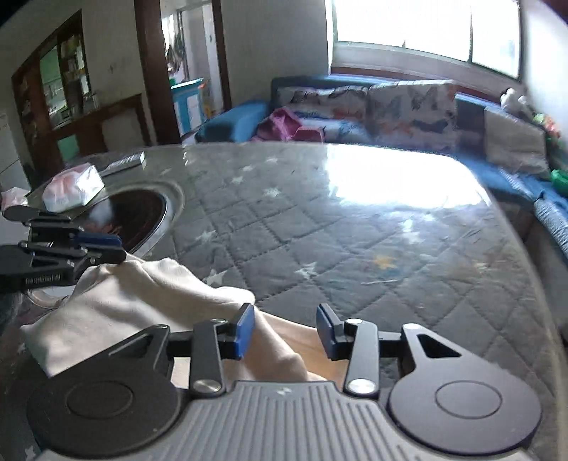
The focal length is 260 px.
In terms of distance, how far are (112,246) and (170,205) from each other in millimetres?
166

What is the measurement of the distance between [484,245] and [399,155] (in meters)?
0.276

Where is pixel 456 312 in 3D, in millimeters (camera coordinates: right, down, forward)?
(152, 60, 192)

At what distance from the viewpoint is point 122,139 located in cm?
222.9

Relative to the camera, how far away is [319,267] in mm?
249

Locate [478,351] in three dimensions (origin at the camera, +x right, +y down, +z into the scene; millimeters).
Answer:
(160, 87, 159)

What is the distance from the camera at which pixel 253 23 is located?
1427mm

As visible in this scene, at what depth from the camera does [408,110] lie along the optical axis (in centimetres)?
140.5

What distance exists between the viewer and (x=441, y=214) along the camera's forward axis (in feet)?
1.004

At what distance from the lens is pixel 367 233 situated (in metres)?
0.284

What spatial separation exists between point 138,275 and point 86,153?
3.247 metres

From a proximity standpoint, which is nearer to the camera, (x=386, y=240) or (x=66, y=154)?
(x=386, y=240)

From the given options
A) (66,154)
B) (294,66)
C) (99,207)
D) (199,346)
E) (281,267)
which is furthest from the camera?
(66,154)

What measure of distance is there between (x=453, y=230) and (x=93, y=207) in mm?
588

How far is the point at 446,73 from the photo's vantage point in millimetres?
1737

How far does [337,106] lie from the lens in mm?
1522

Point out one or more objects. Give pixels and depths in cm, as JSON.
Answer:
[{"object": "tissue pack", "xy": [72, 189], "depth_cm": 37.2}, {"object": "remote", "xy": [124, 163], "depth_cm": 51.7}]

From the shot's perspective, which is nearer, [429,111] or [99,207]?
[99,207]
